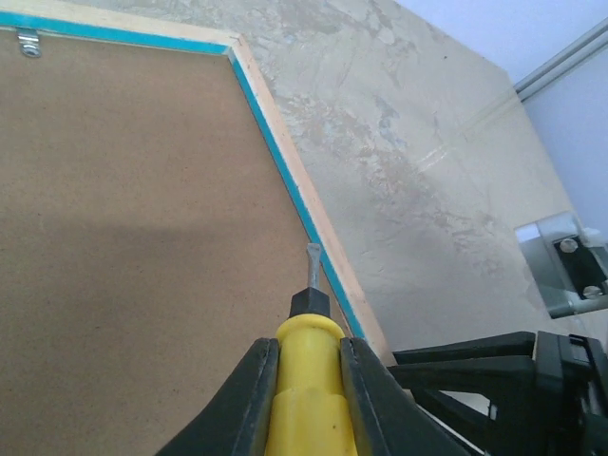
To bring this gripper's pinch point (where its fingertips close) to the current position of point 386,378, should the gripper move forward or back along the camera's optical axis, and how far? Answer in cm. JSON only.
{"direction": "back", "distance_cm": 2.5}

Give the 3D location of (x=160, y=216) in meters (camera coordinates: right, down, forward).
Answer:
(-0.073, -0.007, 0.186)

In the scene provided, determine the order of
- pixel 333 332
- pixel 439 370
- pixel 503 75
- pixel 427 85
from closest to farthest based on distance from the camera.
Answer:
pixel 333 332 < pixel 439 370 < pixel 427 85 < pixel 503 75

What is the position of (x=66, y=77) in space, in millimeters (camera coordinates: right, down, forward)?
(-125, -79, 191)

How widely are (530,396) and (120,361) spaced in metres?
0.162

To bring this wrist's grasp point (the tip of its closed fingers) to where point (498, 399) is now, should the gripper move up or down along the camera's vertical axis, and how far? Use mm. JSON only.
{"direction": "down", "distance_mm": 35}

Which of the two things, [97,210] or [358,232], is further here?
[358,232]

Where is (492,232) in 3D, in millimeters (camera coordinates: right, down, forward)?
(190, 3, 374)

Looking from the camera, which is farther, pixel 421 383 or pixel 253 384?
pixel 421 383

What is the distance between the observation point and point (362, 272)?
0.249 meters

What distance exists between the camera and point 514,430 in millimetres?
144

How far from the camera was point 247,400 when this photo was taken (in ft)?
0.212

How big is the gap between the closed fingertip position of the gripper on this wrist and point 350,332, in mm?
124

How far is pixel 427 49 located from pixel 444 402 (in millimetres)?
456

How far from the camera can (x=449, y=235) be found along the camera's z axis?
32.7cm

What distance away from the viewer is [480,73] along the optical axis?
1.879 feet

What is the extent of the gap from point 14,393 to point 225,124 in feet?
0.563

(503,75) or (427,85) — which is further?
(503,75)

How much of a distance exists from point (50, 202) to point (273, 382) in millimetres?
140

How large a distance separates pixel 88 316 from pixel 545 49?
76.0 cm

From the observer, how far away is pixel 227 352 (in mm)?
176

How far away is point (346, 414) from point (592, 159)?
27.43 inches

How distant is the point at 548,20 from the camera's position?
56.5cm

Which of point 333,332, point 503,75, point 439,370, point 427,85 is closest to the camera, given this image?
point 333,332

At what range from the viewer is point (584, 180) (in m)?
0.592

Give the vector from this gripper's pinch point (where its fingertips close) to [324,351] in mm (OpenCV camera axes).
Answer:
(3, -4, -6)

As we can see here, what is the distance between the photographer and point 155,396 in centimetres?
15.2
